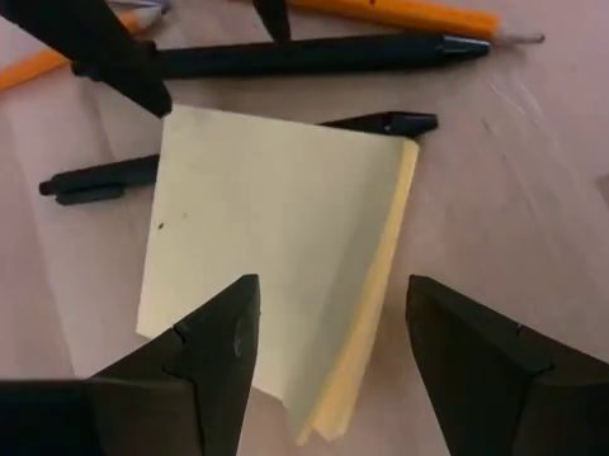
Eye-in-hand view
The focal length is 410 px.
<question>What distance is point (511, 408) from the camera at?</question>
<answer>6.3cm</answer>
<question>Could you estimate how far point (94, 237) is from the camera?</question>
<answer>15.5cm</answer>
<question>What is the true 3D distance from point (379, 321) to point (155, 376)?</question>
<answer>7.0cm</answer>
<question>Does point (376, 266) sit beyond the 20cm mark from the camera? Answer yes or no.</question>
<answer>No</answer>
